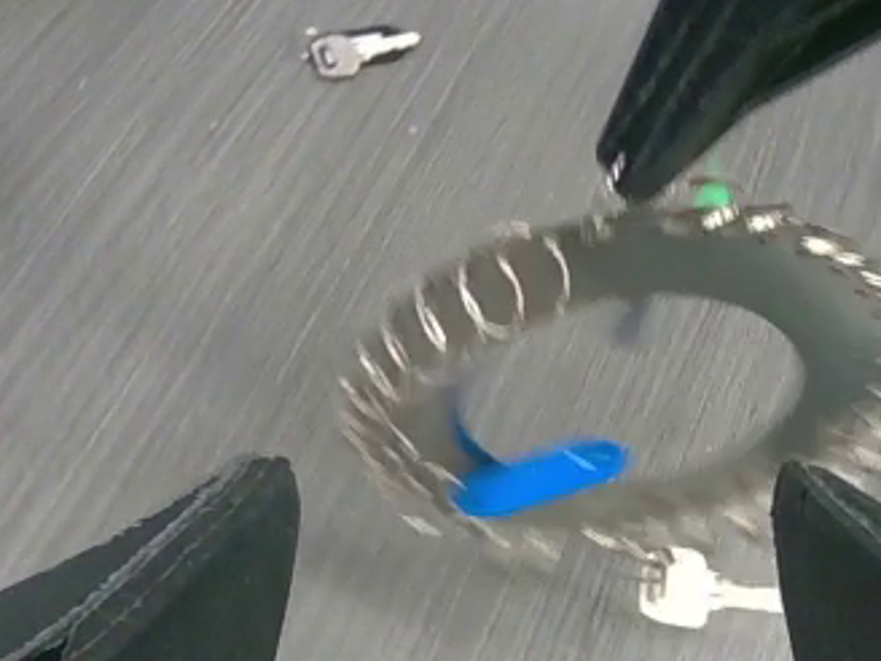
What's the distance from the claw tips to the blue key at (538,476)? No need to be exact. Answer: 0.12m
